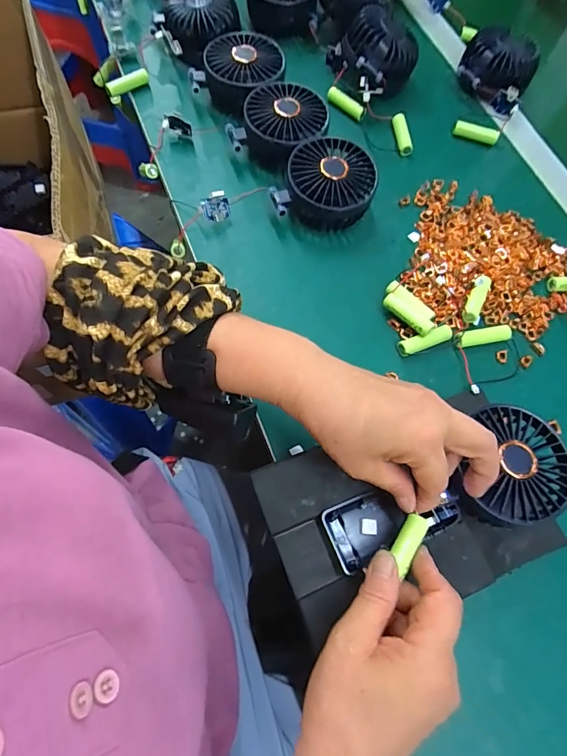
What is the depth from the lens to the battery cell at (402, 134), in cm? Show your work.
Edge pixels: (396, 113), (407, 156)
Real span across the line of sight ~ 5.0 cm
Apparent span = sqrt((407 - 396)**2 + (156 - 113)**2) = 44 px
Focal length ~ 410 px
Depth = focal length * real span / apparent span = 410 * 5.0 / 44 = 46.6 cm
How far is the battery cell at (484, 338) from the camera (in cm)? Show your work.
Edge pixels: (457, 340), (512, 332)
Real span across the line of sight ~ 5.1 cm
Apparent span = sqrt((512 - 457)**2 + (340 - 332)**2) = 56 px
Depth = focal length * real span / apparent span = 410 * 5.1 / 56 = 37.3 cm
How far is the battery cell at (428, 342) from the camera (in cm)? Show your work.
Edge pixels: (398, 351), (452, 330)
Real span across the line of sight ~ 5.3 cm
Apparent span = sqrt((452 - 398)**2 + (351 - 330)**2) = 58 px
Depth = focal length * real span / apparent span = 410 * 5.3 / 58 = 37.5 cm
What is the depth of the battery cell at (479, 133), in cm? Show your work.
Edge pixels: (453, 127), (498, 139)
Real span across the line of sight ~ 5.4 cm
Apparent span = sqrt((498 - 453)**2 + (139 - 127)**2) = 47 px
Depth = focal length * real span / apparent span = 410 * 5.4 / 47 = 47.1 cm
